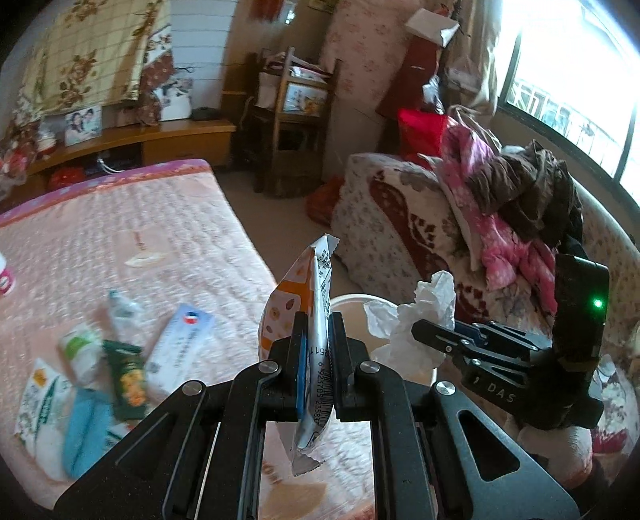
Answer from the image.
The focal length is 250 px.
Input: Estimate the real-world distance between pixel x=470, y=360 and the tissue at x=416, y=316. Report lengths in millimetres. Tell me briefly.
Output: The real-world distance between pixel x=470, y=360 and the tissue at x=416, y=316 is approximately 66 mm.
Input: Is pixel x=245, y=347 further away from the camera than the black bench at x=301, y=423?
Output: No black bench in view, so I can't say.
